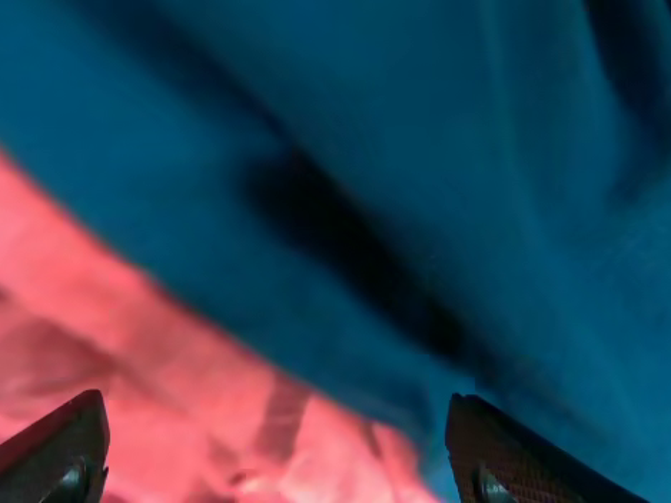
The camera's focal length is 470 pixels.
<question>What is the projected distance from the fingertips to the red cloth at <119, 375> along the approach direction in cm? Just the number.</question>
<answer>1.3</answer>
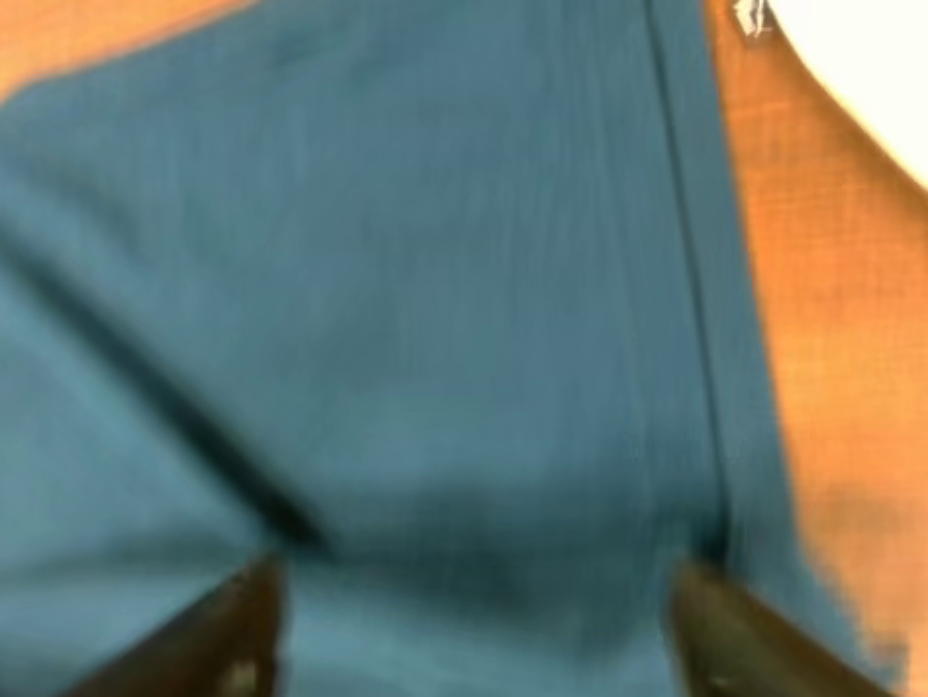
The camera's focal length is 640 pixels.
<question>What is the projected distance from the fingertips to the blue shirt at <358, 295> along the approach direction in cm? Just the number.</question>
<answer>14.4</answer>
